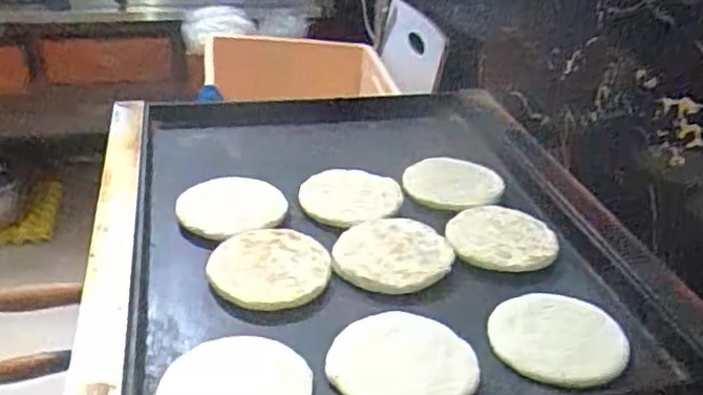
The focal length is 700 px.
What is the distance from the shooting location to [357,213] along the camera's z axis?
83.1cm

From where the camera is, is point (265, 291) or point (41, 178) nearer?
point (265, 291)

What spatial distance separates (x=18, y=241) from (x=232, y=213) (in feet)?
4.828

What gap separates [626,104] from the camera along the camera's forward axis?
0.816 metres

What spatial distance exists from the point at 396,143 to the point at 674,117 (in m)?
0.420

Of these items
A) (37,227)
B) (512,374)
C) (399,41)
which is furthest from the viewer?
(37,227)

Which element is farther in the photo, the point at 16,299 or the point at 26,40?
the point at 26,40

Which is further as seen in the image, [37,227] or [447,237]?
[37,227]

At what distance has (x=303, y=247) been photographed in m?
0.751

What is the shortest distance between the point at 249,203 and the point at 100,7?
114.0cm

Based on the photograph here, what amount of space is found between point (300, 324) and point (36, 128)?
5.726ft

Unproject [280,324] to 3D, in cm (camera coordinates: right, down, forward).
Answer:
(-6.7, 12.0, 66.6)

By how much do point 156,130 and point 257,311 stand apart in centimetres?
44.1

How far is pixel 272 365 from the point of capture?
2.028 feet

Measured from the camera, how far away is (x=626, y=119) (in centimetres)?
81.2

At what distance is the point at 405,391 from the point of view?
59.0cm

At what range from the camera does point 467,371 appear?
2.041ft

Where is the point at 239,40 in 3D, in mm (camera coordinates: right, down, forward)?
(-256, -359, 1603)

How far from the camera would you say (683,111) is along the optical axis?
0.728 m

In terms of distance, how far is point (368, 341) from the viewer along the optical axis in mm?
645

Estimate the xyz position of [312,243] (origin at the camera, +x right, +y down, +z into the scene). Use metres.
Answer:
(-0.043, 0.050, 0.762)

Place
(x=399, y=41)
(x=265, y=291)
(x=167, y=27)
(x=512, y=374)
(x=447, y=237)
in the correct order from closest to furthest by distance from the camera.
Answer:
(x=512, y=374) → (x=265, y=291) → (x=447, y=237) → (x=399, y=41) → (x=167, y=27)

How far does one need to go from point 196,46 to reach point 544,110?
1.014 metres
